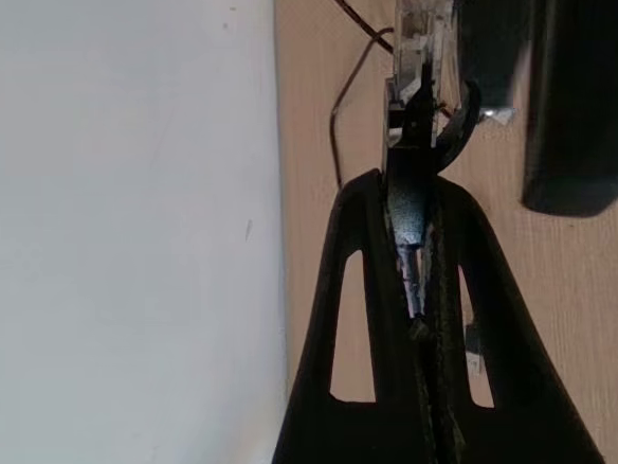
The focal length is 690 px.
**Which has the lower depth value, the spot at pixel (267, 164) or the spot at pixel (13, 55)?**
The spot at pixel (13, 55).

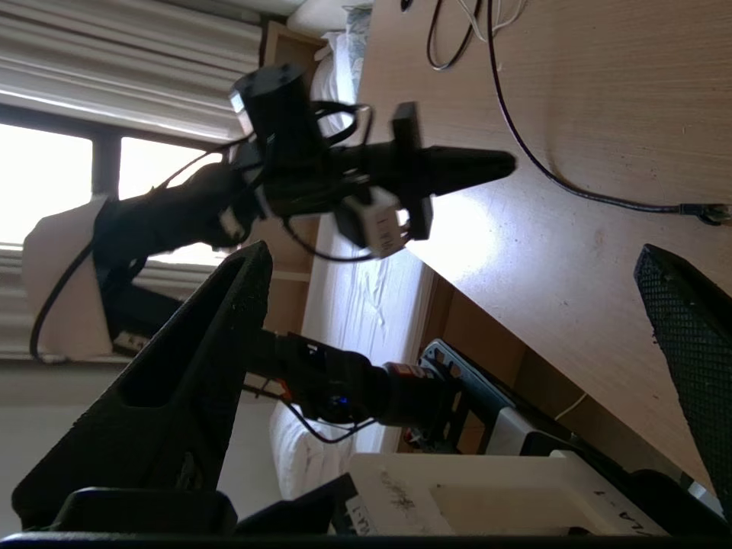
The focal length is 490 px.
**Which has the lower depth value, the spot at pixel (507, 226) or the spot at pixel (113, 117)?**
The spot at pixel (507, 226).

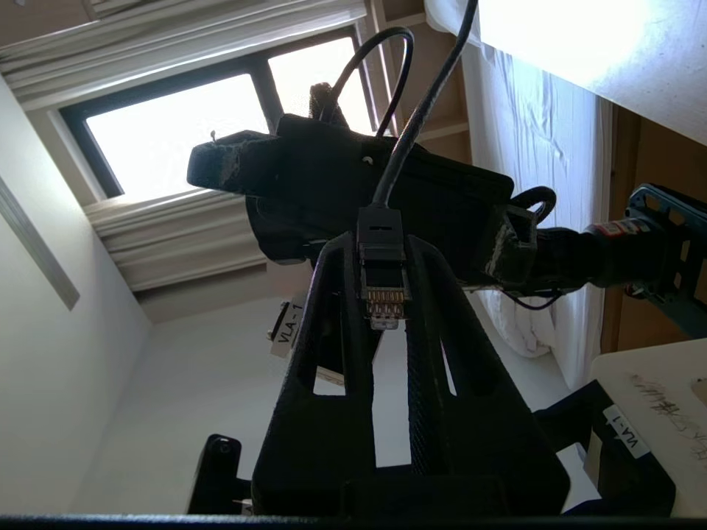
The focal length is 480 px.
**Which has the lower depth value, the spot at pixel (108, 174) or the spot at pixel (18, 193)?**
The spot at pixel (18, 193).

